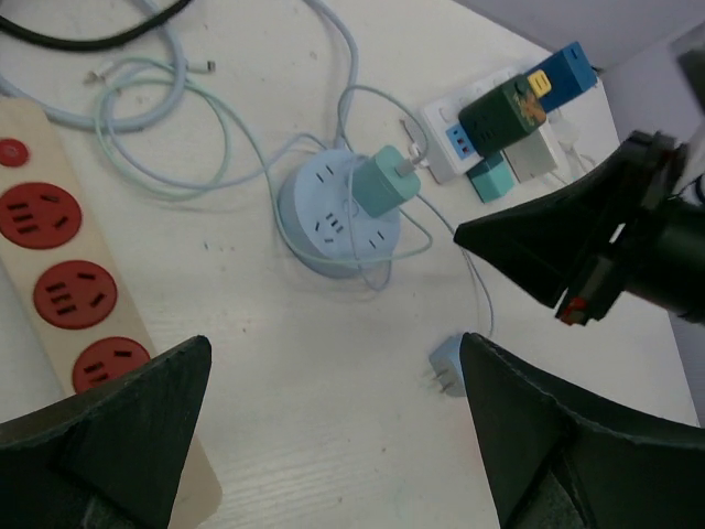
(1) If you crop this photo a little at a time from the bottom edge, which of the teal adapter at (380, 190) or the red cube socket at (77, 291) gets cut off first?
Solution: the red cube socket
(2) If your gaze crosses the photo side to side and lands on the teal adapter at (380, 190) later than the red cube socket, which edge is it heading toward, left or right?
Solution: right
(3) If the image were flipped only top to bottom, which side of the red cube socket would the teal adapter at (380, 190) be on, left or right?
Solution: right
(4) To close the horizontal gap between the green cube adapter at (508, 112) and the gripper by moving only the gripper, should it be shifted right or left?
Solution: right
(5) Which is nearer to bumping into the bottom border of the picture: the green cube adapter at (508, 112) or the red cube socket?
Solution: the red cube socket
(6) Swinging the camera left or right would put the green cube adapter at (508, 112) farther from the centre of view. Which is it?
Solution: left
